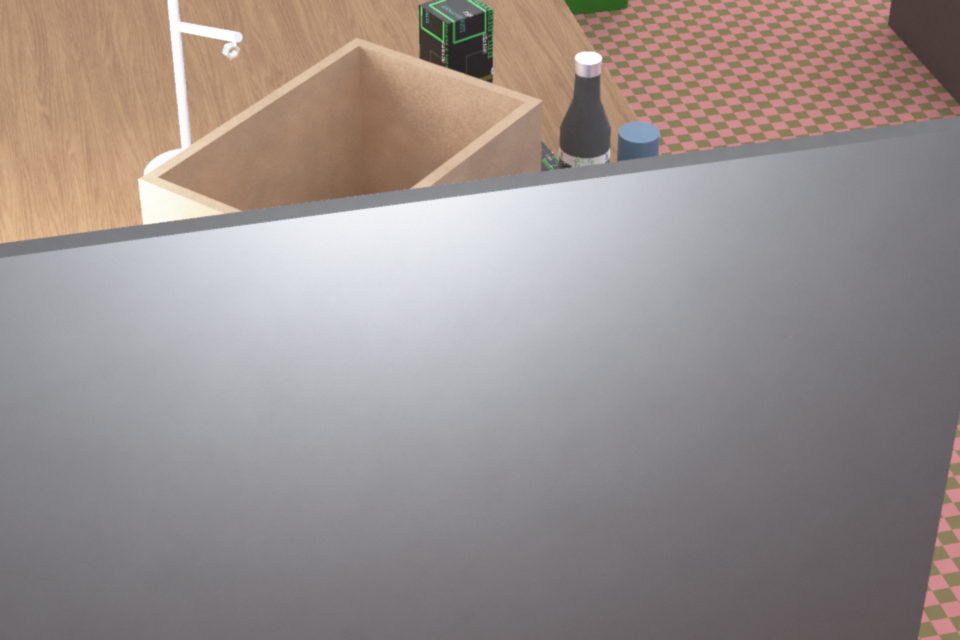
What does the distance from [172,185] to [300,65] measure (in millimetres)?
699

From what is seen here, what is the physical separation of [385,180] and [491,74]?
0.696ft

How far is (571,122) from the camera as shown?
2346 mm

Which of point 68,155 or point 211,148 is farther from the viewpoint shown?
point 68,155

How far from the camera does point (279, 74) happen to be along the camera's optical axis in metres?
2.75

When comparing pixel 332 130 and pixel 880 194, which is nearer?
pixel 880 194

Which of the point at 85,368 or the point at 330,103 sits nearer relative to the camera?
the point at 85,368

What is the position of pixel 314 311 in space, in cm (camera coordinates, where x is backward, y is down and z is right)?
(-160.8, -0.7, -13.2)

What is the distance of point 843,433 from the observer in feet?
6.02

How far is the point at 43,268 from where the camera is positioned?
59.91 inches

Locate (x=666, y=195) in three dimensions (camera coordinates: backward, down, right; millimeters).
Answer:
(-1629, -100, 150)

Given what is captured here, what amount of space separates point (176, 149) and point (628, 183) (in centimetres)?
108.2

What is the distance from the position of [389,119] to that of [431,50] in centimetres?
16.0

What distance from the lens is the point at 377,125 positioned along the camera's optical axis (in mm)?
2407

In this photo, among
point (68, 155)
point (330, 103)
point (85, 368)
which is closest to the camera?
point (85, 368)

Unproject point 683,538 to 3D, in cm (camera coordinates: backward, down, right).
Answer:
(-186.1, 20.1, 18.7)

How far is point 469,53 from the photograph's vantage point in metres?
2.50

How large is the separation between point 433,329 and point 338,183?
804mm

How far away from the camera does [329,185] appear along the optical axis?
7.897ft

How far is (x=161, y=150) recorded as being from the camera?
8.495ft

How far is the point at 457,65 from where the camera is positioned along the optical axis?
8.195ft

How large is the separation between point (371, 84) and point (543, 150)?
241 mm

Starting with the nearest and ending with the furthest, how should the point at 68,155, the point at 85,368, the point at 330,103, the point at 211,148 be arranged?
the point at 85,368, the point at 211,148, the point at 330,103, the point at 68,155
